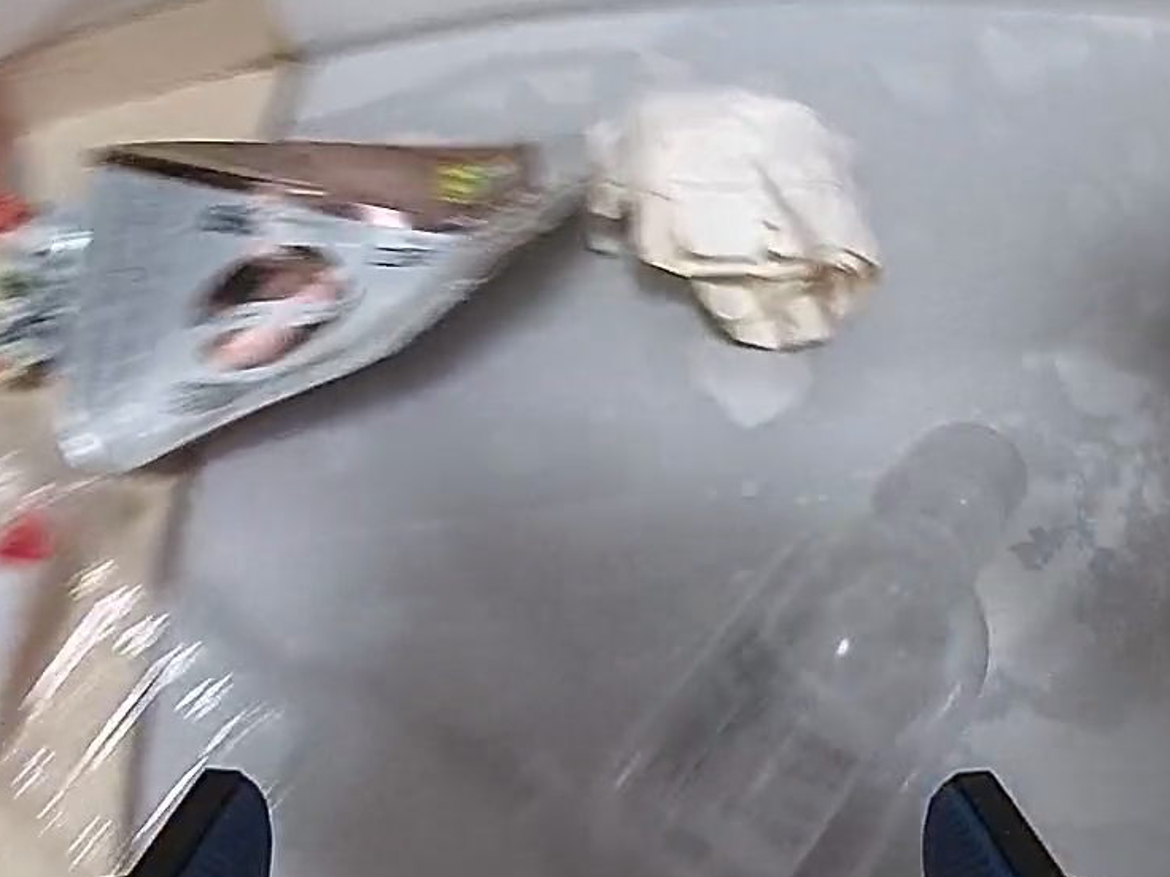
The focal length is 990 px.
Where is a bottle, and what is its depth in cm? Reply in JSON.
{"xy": [752, 796], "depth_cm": 22.2}
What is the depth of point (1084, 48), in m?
0.30
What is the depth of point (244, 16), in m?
0.34
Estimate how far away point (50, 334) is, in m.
0.29
